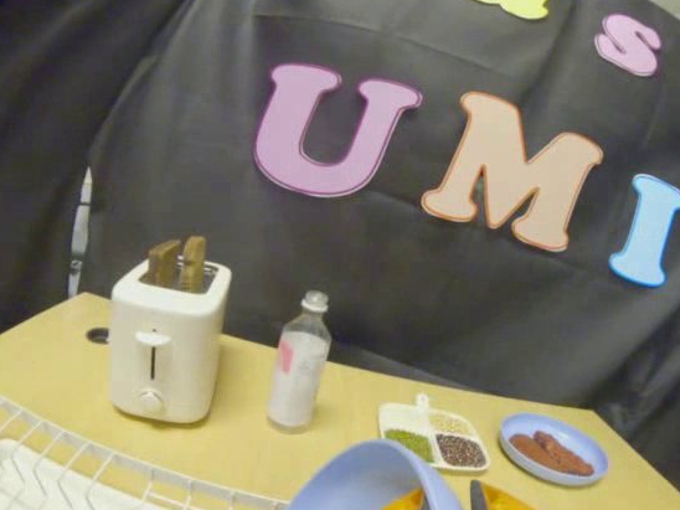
Operator: Give a pixel on a toaster, and its distance along the optical axis in millimetres.
Robot: (169, 343), 426 mm
Operator: Camera-to-bottle range?
Robot: Roughly 475 mm.
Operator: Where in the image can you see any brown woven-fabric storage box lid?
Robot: No brown woven-fabric storage box lid in view, so I can't say.
Operator: Point to a little tray, then give the depth in millimetres.
Robot: (436, 437), 512 mm
